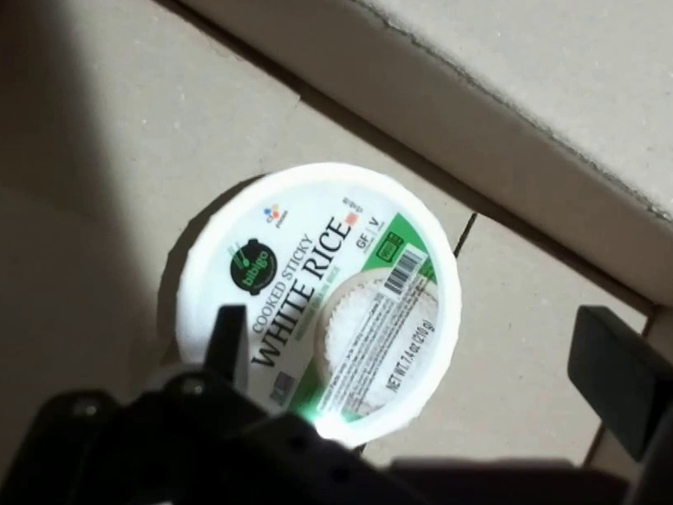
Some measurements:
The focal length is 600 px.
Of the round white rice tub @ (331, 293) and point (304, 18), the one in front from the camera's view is point (304, 18).
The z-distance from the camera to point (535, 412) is 352 millimetres.
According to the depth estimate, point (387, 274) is 292 millimetres from the camera.
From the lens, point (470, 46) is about 239 millimetres away.
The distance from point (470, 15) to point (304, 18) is 66 millimetres.
